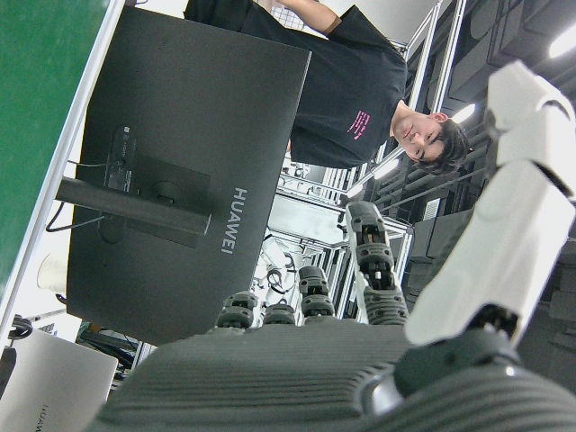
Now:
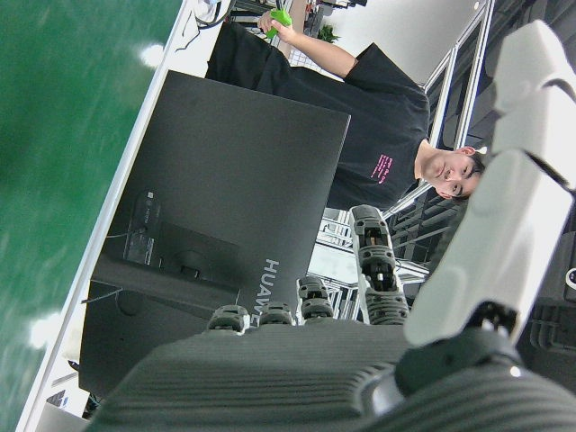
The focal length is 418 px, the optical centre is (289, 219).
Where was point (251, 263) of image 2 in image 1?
[222, 192]
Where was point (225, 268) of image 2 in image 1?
[198, 197]
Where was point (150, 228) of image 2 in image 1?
[128, 161]
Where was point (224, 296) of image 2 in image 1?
[197, 218]
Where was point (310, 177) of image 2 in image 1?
[275, 111]
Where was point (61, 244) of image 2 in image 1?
[44, 113]
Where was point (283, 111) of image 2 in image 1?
[249, 47]
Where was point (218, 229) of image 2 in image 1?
[190, 161]
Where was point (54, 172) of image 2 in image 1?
[36, 46]
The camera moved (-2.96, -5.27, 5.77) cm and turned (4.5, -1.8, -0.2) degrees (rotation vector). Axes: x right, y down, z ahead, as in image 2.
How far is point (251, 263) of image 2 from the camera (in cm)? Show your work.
Same point in image 1: (222, 192)
Lens distortion: small
With the camera's turn undone = (222, 192) rotated by (-4.5, 1.8, 0.2) degrees = (236, 225)
Disparity in y = 225 - 263 = -38 px
Pixels from centre = 225 - 219 = 6 px
Depth = (focal length * move down - pixels from centre * move ahead) / disparity = (418 * (-5.27) - 6 * 5.77) / (-38) = (-2202.86 - 34.62) / (-38) = -2237.48 / (-38) = 58.9 cm
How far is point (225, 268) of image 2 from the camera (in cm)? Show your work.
Same point in image 1: (198, 197)
Lens distortion: small
With the camera's turn undone = (198, 197) rotated by (-4.5, 1.8, 0.2) degrees = (212, 230)
Disparity in y = 230 - 268 = -38 px
Pixels from centre = 230 - 219 = 11 px
Depth = (focal length * move down - pixels from centre * move ahead) / disparity = (418 * (-5.27) - 11 * 5.77) / (-38) = (-2202.86 - 63.47) / (-38) = -2266.33 / (-38) = 59.6 cm
